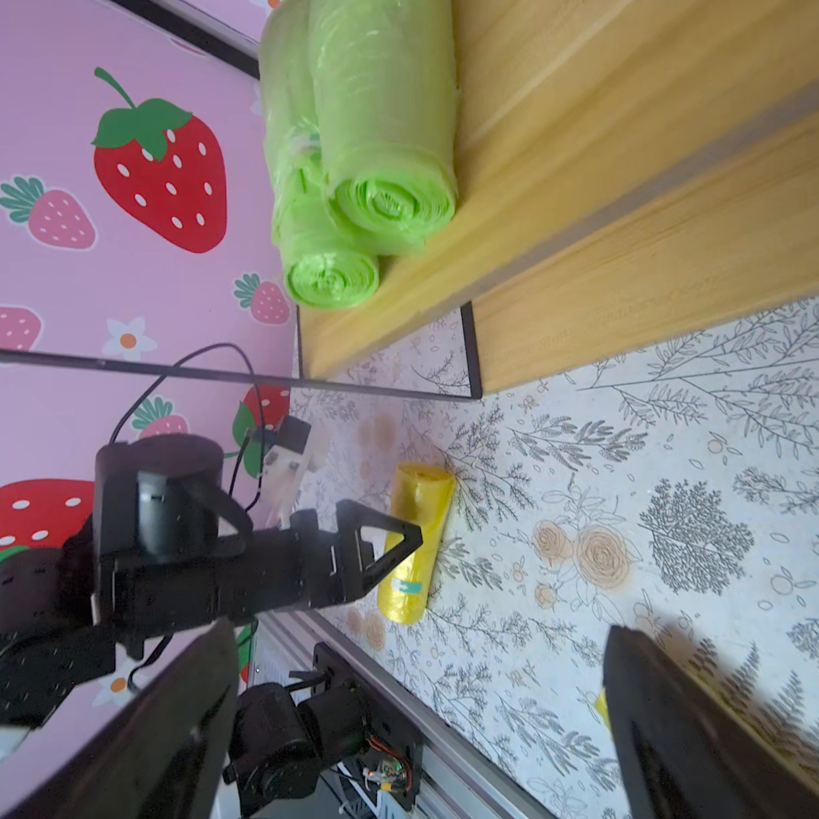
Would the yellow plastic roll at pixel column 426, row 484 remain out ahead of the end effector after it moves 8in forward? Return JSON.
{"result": true}
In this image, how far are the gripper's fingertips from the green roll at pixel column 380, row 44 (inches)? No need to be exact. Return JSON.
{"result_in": 8}
